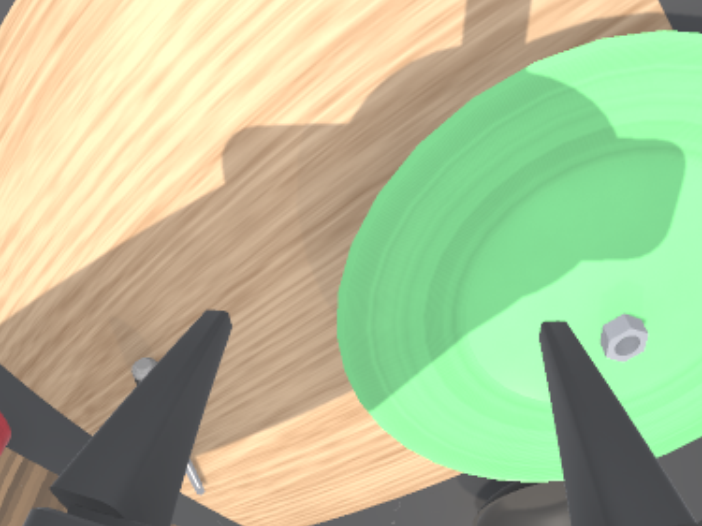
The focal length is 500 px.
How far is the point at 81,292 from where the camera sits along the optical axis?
225 mm

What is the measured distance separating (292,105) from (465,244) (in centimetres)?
7.9

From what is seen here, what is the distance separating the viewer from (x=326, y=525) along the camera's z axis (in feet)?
1.125

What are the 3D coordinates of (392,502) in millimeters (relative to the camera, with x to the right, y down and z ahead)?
(23, 162, 314)

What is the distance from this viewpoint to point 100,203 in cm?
19.3

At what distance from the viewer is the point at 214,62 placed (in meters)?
0.156

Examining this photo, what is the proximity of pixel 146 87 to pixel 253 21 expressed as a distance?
1.85 inches

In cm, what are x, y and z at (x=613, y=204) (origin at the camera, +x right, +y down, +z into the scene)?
(9.7, -2.1, 16.8)

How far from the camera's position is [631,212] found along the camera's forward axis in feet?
0.556

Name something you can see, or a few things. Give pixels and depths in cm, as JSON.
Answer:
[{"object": "bowl", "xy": [525, 513], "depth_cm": 31.2}, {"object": "plate", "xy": [590, 234], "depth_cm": 17.7}, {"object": "nut", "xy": [628, 345], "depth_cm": 20.3}]

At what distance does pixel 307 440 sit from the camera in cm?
27.4

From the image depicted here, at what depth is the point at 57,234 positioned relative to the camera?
0.675 ft

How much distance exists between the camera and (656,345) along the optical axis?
0.687 ft
